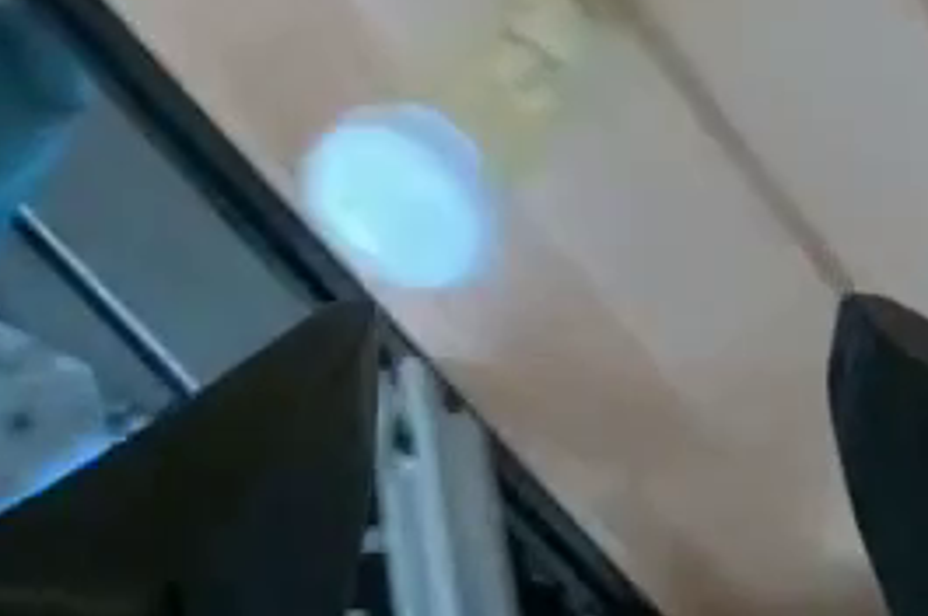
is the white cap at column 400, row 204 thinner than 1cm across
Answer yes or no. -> no
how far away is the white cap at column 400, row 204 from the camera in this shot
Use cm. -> 14.5cm
